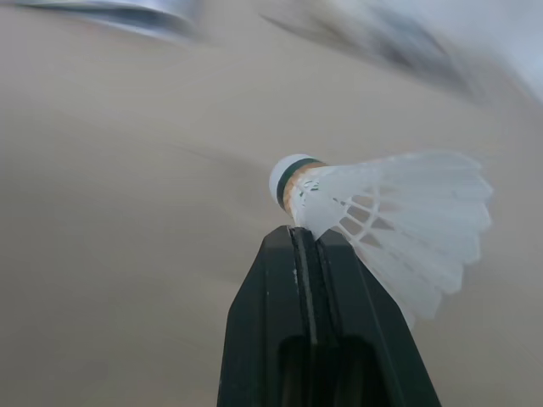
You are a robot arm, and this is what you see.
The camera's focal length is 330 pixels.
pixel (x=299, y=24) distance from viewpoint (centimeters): 35.3
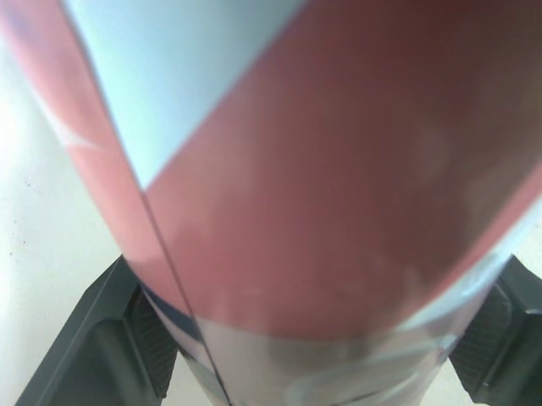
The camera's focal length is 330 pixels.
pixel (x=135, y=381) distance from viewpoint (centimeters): 6.4
